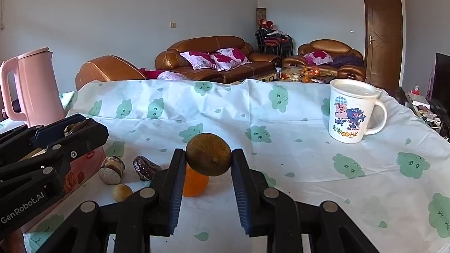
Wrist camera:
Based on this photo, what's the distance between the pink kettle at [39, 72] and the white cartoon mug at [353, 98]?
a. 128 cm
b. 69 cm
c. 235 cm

b.

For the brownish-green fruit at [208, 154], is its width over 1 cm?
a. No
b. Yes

b.

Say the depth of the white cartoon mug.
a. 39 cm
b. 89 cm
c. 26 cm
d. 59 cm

c.

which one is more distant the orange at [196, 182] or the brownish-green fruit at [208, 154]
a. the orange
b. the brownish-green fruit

a.

